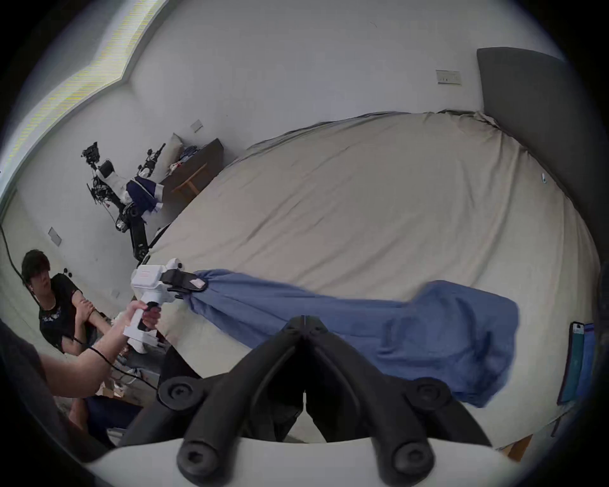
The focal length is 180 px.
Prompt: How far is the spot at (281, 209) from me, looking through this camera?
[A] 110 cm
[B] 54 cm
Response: [B] 54 cm

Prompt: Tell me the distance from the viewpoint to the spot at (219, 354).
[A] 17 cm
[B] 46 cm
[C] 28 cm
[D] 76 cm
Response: [C] 28 cm

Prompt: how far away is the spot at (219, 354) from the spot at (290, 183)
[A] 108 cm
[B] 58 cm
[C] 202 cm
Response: [B] 58 cm

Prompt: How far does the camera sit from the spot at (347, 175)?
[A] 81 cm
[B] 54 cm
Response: [B] 54 cm

